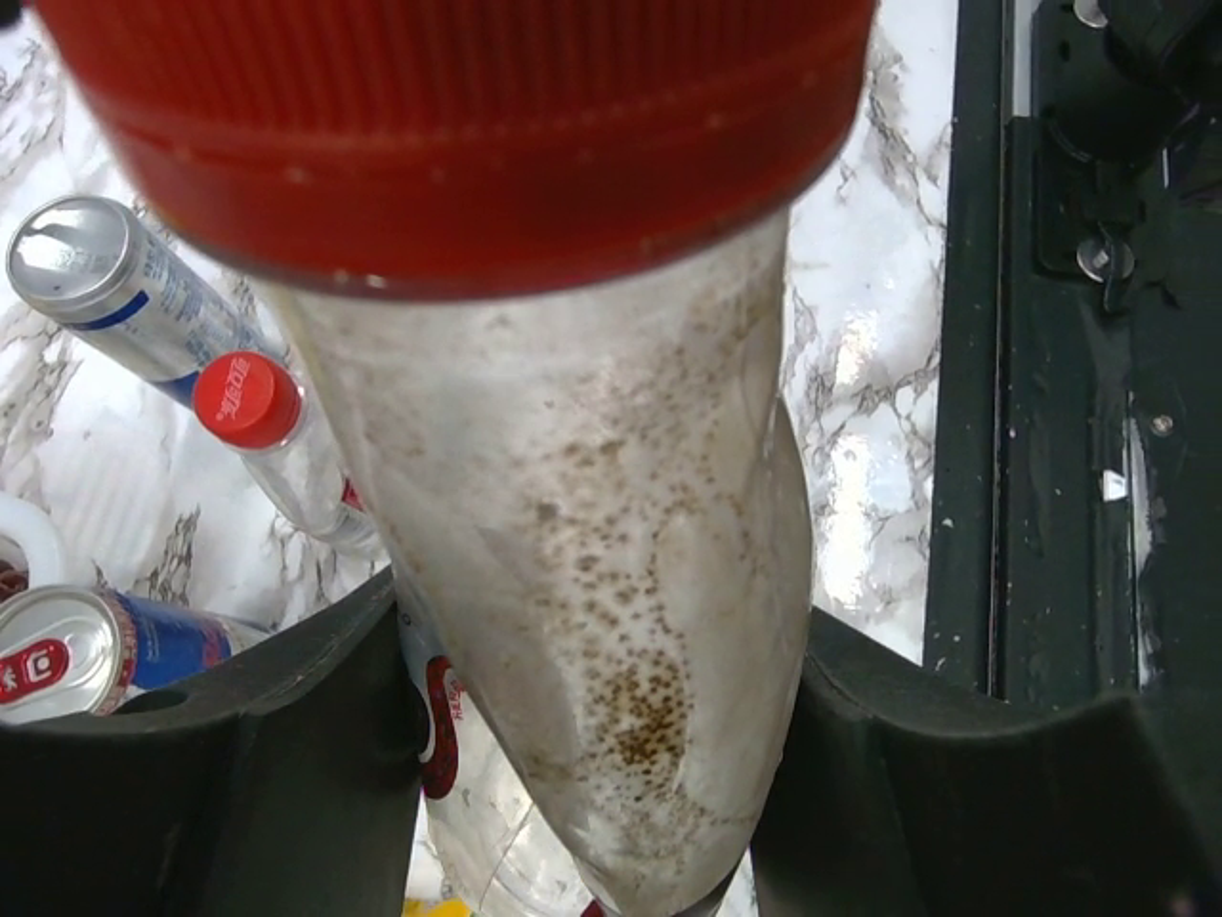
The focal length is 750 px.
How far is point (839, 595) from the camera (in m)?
0.368
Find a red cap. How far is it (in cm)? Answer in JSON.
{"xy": [249, 400], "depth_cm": 23.6}
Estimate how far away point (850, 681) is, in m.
0.081
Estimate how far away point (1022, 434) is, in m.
0.392
